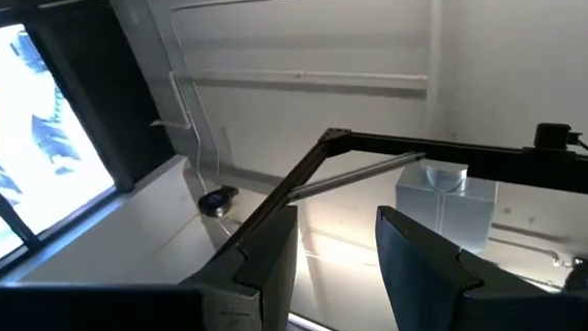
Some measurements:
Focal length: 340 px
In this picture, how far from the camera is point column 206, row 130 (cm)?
Around 322.5 cm.

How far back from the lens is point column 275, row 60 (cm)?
Around 237.1 cm.

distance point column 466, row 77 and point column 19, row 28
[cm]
Around 307.5 cm.

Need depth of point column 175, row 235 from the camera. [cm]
Around 349.3 cm.

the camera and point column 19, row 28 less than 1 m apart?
No.

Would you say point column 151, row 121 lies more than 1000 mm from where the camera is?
Yes.

